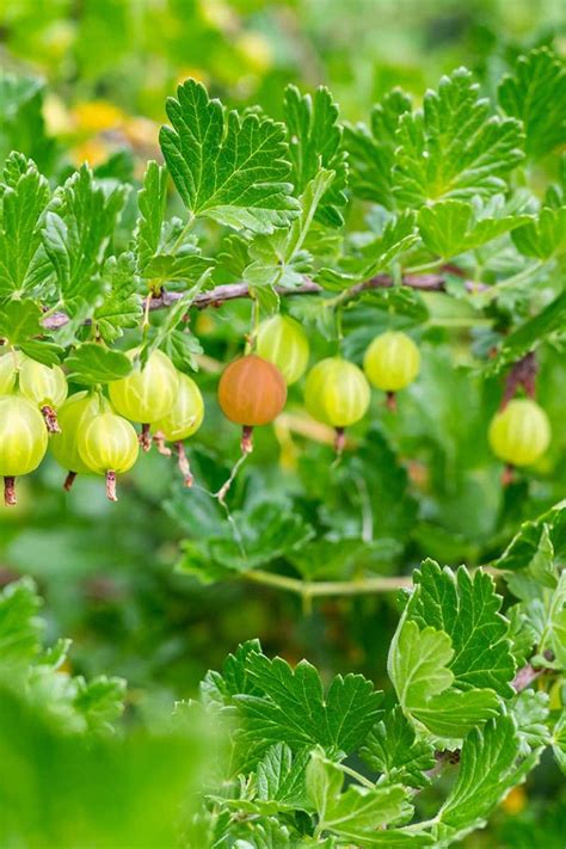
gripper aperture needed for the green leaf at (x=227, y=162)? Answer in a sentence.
It's about 2.9 cm across.
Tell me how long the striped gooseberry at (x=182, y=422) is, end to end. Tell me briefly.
close to 2.7 cm
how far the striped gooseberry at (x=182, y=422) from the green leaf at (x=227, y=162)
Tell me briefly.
About 6.4 cm.
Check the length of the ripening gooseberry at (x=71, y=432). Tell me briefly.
Somewhere around 2.3 cm.
